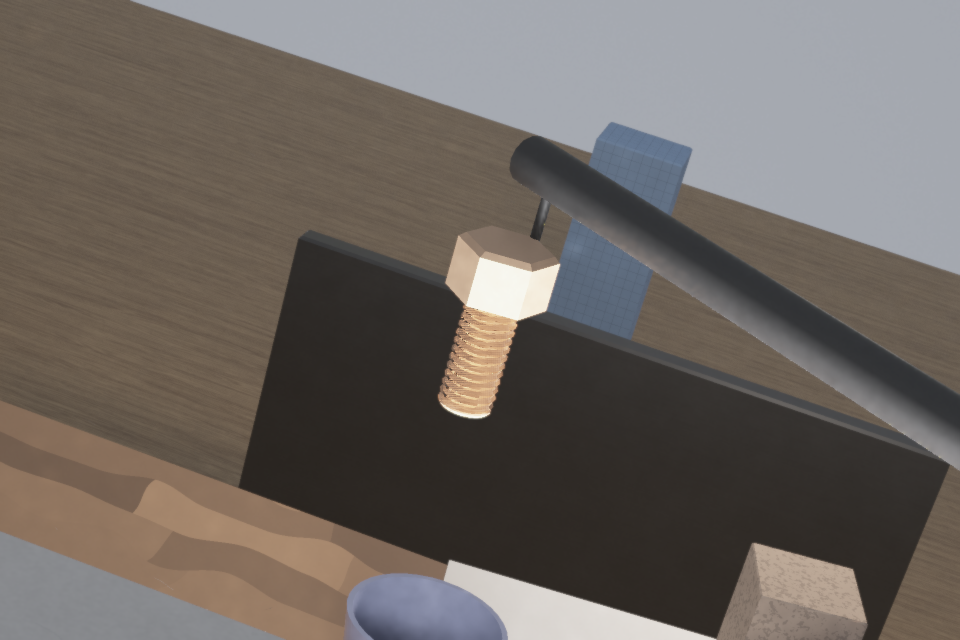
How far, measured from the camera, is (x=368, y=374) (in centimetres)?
236.6

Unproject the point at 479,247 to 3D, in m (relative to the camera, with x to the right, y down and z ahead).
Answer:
(0.000, -0.015, 0.359)

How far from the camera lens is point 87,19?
17.640 ft

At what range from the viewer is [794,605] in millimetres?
1011

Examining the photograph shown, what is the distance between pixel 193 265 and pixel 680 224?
141.53 inches

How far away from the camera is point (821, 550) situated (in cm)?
228.8

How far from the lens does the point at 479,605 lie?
91.1 cm

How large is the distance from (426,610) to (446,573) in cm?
16.5

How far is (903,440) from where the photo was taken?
7.314 feet

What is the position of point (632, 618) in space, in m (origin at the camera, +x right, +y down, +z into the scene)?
(0.094, 0.183, 1.096)

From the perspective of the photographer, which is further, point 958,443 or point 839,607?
point 839,607

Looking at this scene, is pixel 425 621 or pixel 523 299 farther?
pixel 425 621

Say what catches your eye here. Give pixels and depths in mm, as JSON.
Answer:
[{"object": "bolt", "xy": [493, 304], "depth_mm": 360}]

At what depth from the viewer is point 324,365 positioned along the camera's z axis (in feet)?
7.80

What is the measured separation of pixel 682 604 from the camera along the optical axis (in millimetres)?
2361

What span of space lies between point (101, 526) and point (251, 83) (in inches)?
168.76

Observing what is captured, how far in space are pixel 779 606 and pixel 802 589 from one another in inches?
1.00

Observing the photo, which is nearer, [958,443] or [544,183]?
[958,443]
